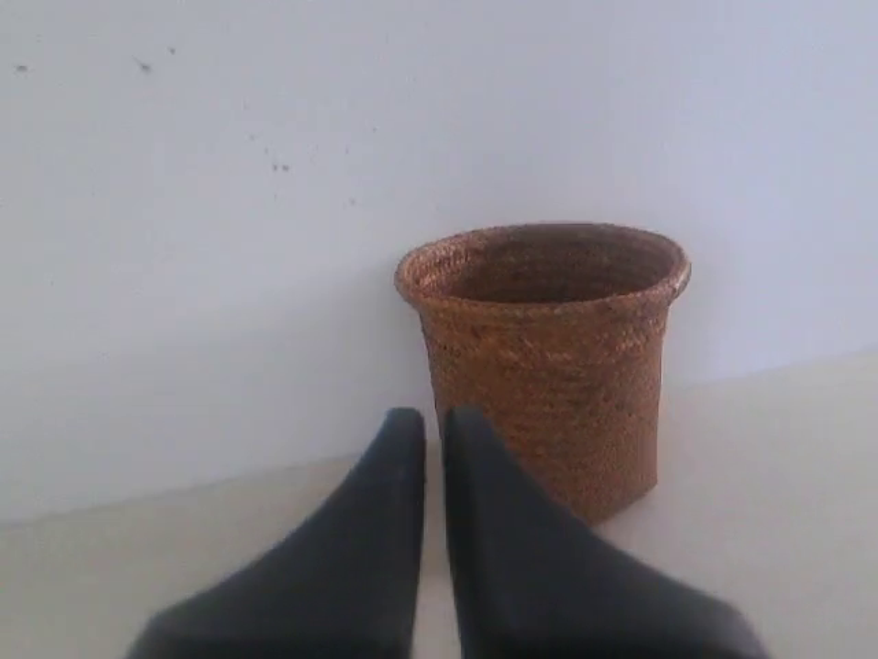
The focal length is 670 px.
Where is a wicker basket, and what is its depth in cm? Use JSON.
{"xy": [543, 316], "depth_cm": 49.4}
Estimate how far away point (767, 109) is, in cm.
75.1
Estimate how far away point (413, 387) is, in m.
0.757
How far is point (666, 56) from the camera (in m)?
0.705
